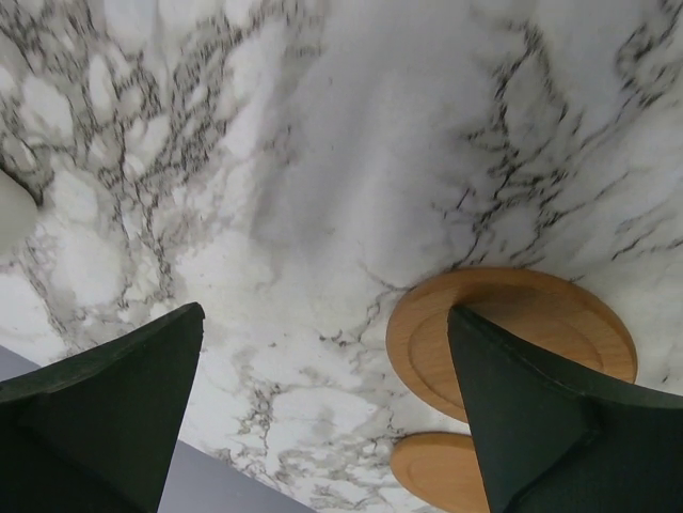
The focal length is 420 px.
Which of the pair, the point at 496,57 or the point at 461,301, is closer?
the point at 496,57

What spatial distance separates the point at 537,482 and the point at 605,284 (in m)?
0.07

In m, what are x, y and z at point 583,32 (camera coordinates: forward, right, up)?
(0.091, 0.053, 0.051)

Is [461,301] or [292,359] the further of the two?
[292,359]

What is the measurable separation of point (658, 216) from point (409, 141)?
71mm

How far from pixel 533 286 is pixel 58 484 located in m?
0.13

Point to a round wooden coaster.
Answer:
(512,330)

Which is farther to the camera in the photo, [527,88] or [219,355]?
[219,355]

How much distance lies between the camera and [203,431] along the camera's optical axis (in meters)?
0.34

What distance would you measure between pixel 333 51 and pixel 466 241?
7.0 centimetres

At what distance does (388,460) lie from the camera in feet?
0.86

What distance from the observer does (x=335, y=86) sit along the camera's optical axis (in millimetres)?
117

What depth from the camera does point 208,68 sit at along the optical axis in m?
0.13

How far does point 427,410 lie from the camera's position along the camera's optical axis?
210 mm

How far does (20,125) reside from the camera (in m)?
0.17

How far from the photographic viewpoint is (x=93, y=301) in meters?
0.25

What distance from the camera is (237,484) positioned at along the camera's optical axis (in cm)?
41.0

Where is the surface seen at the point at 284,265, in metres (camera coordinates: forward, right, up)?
(0.174, -0.025, -0.002)
